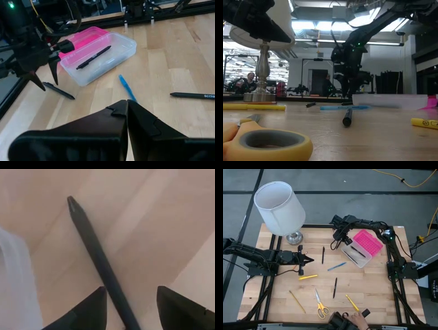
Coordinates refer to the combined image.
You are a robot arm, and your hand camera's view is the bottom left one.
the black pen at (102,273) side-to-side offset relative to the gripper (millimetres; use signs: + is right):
-18
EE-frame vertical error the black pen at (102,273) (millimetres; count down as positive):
-7
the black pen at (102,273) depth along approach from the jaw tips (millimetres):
20
